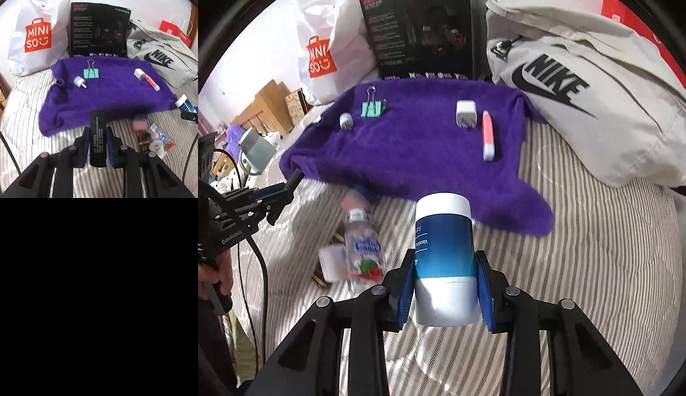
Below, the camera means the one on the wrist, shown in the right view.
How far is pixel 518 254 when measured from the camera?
0.161 metres

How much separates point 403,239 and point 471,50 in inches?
12.80

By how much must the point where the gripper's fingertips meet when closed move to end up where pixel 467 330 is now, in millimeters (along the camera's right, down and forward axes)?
(18, 68, 6)

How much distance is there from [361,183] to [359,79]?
0.993 ft

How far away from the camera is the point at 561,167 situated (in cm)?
20.2

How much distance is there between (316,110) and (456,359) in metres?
0.567

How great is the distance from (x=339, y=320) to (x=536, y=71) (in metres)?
0.306

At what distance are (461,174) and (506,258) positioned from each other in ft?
0.327

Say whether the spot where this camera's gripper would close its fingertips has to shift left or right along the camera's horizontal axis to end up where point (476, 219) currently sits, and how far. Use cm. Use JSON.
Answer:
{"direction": "right", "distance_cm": 2.8}

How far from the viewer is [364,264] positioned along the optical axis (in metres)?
0.137

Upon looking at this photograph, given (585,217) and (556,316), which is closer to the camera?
(556,316)

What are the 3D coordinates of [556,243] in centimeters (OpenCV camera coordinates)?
(10.9, 3.5, 16.1)

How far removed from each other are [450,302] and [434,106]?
11.01 inches

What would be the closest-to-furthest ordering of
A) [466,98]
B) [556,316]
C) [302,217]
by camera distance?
[556,316]
[302,217]
[466,98]

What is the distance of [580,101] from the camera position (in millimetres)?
148

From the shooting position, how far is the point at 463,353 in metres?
0.125

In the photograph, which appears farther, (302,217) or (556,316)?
(302,217)

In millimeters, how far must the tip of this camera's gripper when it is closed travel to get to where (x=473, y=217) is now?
59

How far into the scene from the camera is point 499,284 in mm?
81

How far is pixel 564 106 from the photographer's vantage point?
0.172 metres

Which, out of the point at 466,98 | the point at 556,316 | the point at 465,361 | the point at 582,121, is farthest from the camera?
the point at 466,98

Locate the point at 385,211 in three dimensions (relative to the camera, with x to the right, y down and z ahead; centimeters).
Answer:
(-6.6, 0.5, 19.6)

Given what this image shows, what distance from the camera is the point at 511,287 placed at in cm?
7.7

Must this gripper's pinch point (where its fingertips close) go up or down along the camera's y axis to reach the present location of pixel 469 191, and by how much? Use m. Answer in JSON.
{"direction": "up", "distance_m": 0.049}

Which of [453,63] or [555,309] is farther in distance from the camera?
[453,63]

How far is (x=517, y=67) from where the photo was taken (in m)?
0.201

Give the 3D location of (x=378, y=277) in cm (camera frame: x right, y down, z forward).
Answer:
(-5.7, 5.8, 14.2)
